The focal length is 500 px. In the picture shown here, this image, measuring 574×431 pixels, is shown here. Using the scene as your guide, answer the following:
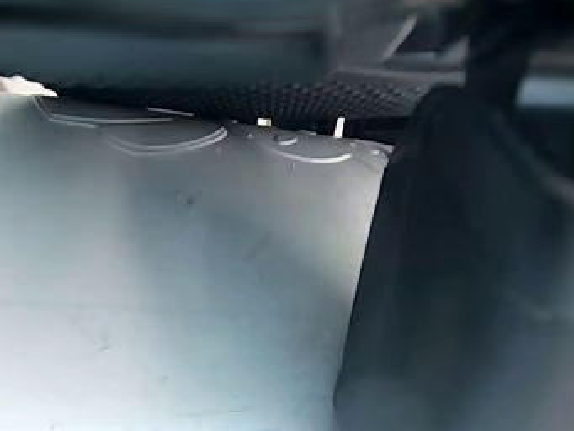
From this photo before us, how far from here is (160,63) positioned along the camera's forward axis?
56 mm

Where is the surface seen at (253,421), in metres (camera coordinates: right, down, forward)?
(-0.005, 0.029, 0.068)

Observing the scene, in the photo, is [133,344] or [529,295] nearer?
[529,295]

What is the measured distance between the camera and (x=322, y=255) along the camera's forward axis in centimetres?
7.3

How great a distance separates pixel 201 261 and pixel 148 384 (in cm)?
1.8

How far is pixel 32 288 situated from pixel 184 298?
20 millimetres

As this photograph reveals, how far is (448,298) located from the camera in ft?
0.16

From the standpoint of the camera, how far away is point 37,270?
6.5 centimetres

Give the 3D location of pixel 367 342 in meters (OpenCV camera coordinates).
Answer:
(0.010, 0.016, 0.061)

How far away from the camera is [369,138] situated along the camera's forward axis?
8.8 cm

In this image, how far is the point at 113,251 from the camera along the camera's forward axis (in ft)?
0.22

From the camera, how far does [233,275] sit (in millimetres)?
69

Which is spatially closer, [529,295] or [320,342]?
[529,295]

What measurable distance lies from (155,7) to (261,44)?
11mm

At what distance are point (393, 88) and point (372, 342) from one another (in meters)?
0.03

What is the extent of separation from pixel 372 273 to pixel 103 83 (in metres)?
0.04

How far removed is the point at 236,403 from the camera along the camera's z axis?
0.07 m

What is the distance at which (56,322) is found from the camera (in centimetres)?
6.4

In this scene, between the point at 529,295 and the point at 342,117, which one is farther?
the point at 342,117

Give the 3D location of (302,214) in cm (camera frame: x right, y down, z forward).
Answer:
(0.2, 0.0, 7.3)
